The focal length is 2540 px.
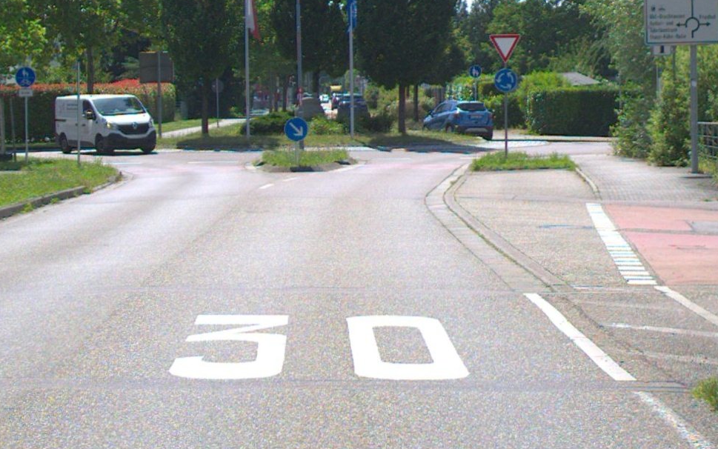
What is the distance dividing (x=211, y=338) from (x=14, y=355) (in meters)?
1.36

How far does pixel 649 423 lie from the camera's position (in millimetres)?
11840

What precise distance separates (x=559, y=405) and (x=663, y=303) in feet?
20.8

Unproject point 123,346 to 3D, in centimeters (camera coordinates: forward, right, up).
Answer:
(1513, -140, -72)

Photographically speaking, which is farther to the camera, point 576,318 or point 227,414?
point 576,318

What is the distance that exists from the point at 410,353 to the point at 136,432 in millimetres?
3908

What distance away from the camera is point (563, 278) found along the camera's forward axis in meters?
21.5

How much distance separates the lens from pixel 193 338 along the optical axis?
15703 mm

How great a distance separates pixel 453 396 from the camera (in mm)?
12858

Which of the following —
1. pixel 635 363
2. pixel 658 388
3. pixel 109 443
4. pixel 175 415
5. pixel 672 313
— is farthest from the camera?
pixel 672 313

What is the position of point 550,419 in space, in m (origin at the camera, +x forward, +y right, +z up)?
(11.93, 0.89, -0.91)

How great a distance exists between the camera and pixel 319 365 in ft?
46.9

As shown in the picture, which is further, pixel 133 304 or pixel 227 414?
pixel 133 304

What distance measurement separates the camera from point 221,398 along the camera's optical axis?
12657 mm

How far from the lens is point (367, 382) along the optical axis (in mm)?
13328

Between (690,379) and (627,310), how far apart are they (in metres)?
4.29

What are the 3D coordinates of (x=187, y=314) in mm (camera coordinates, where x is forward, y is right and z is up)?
(17560, -1180, -614)

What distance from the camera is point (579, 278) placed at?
2150 centimetres

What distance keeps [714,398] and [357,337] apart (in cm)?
373

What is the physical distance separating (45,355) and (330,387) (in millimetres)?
2113

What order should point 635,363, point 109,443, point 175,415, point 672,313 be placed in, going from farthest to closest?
point 672,313
point 635,363
point 175,415
point 109,443

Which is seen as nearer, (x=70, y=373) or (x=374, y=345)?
(x=70, y=373)

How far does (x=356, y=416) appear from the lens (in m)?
11.9
